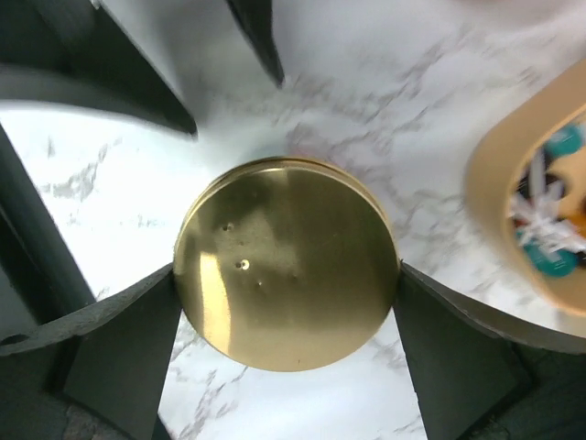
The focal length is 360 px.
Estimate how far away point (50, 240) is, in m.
0.20
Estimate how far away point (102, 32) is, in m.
0.13
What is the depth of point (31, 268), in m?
0.21
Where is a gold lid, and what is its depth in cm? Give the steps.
Position in the image: (286, 266)
Opposite edges: (179, 292), (390, 237)
Apparent span = √((390 - 179)² + (292 - 237)²) = 218 px
Real span ≈ 8.0 cm
Depth = focal length · real span / apparent span = 360 · 8.0 / 218 = 13.2 cm
